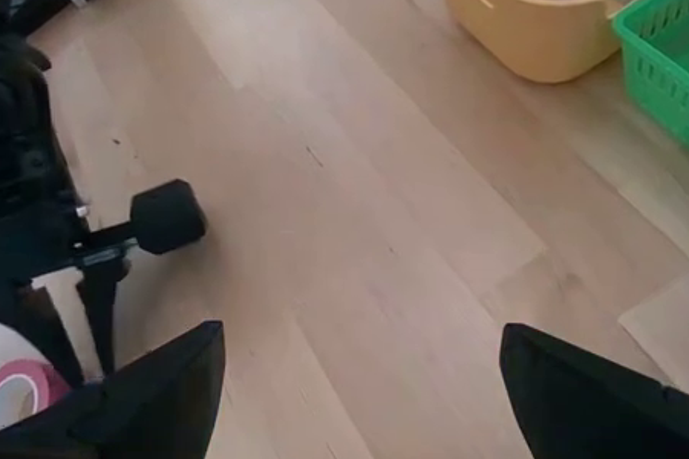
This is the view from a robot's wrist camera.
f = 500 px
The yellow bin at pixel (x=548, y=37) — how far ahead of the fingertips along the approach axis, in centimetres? 18.5 centimetres
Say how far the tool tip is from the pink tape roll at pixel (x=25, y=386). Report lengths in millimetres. 309 millimetres
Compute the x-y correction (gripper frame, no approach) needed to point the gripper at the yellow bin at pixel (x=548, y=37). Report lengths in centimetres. 10.8 centimetres to the right; 7.3 centimetres up
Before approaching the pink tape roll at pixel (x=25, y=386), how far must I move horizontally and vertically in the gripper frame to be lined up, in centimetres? 20.8 centimetres to the left; 14.0 centimetres down
